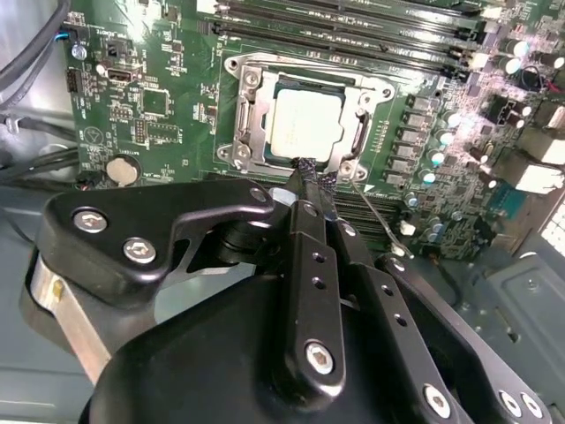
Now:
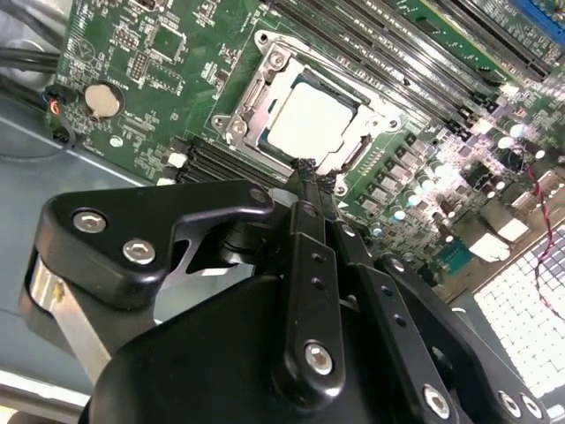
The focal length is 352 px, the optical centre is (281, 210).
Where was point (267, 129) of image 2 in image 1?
[268, 143]
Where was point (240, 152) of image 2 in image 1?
[253, 172]
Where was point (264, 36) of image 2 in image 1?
[233, 62]
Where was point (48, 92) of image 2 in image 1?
[77, 181]
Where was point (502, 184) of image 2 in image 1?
[528, 108]
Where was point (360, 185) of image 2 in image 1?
[379, 163]
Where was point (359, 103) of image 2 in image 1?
[344, 87]
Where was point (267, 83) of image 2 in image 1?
[251, 103]
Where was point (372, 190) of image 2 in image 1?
[391, 163]
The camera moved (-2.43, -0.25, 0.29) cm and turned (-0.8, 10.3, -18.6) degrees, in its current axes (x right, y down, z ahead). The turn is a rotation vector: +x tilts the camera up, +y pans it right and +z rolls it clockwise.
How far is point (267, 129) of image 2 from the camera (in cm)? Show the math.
In image 1: (268, 143)
Lens distortion: small
With the camera's turn undone = (268, 143) rotated by (0.8, -10.3, 18.6) degrees = (228, 126)
Disparity in x = 228 - 267 = -39 px
Pixels from centre = 228 - 281 = -53 px
Depth = (focal length * move right - pixels from centre * move ahead) / disparity = (352 * (-2.43) - (-53) * 0.29) / (-39) = (-855.36 - (-15.37)) / (-39) = -839.99 / (-39) = 21.5 cm
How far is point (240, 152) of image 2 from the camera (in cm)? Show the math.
In image 1: (253, 172)
Lens distortion: small
With the camera's turn undone = (253, 172) rotated by (0.8, -10.3, 18.6) degrees = (204, 148)
Disparity in x = 204 - 240 = -36 px
Pixels from centre = 204 - 281 = -77 px
Depth = (focal length * move right - pixels from centre * move ahead) / disparity = (352 * (-2.43) - (-77) * 0.29) / (-36) = (-855.36 - (-22.33)) / (-36) = -833.03 / (-36) = 23.1 cm
